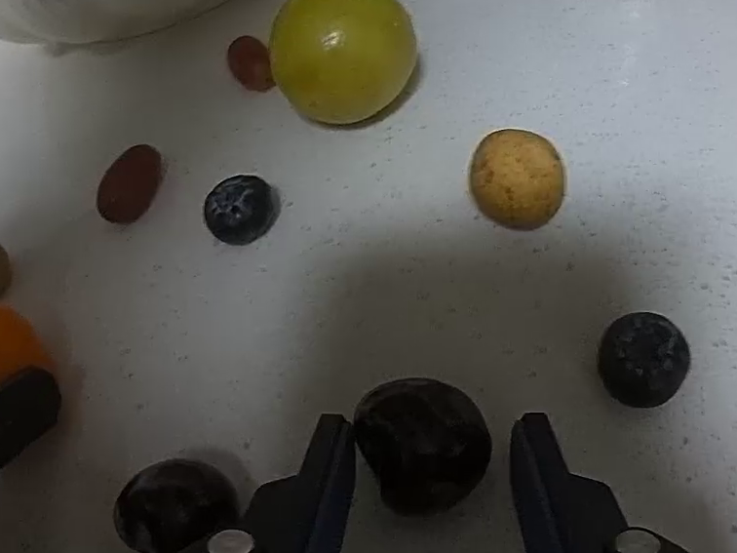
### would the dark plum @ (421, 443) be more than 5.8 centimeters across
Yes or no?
no

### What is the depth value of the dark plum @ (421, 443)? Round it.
11 centimeters

